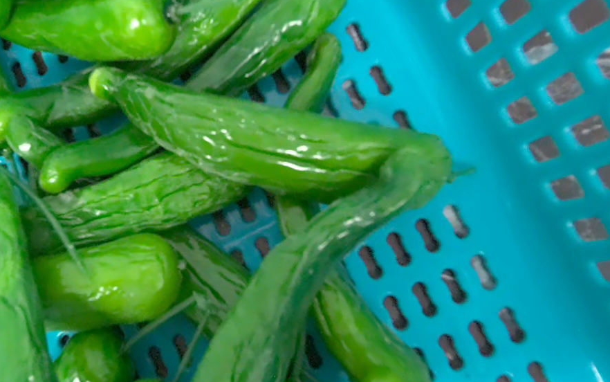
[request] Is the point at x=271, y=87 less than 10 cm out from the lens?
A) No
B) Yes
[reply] A
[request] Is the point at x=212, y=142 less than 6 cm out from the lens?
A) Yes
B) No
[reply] B
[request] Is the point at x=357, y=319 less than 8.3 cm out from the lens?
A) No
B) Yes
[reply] A
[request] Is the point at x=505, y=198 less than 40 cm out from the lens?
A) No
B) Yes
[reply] B
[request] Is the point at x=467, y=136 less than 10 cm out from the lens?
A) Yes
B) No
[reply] B
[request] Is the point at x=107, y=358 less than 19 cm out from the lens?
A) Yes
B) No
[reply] A
